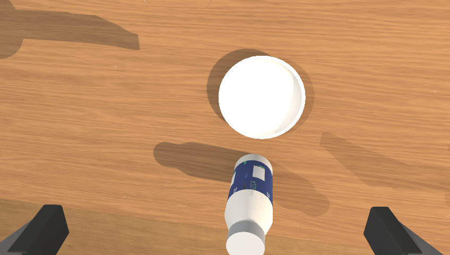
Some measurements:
From the wrist camera view, is the bowl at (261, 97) on the gripper's left side? Answer yes or no.
Answer: No.
you're the gripper. is the bottle less than 0.23 meters from your fingertips? Answer yes or no.
Answer: Yes.
How far left/right must the TCP travel to sit in line with pixel (389, 190)? Tell me briefly.
Answer: 0.184 meters to the right, approximately.
Is pixel (61, 187) on the left or right of the gripper as seen in the photo? Tell me briefly.
Answer: I'd say left.
Which direction and how far sideways to align the fingertips with pixel (201, 44)? Tell me briefly.
Answer: From here, 0.018 meters to the left.
